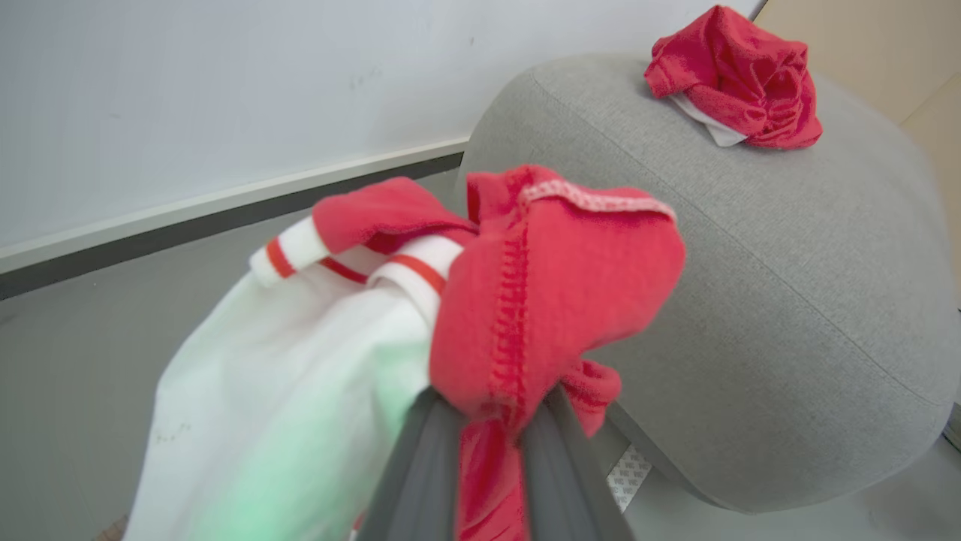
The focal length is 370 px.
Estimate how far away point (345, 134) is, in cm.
57.2
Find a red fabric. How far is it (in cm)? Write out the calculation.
Position in the image: (725, 62)
Endpoints: (722, 122), (764, 31)
Apparent size = √((764 − 722)² + (122 − 31)²) = 100 px
Physical size ≈ 9.2 cm
Depth = focal length × physical size / apparent size = 370 × 9.2 / 100 = 34.0 cm
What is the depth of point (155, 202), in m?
0.452
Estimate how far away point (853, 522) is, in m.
0.557
